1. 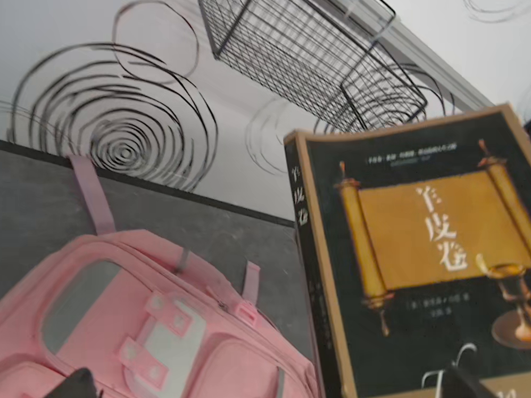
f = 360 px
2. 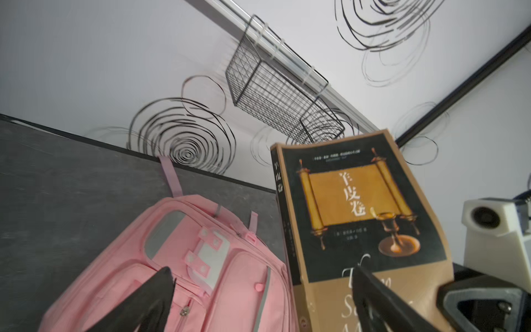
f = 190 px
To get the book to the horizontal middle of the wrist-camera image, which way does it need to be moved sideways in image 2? Left.
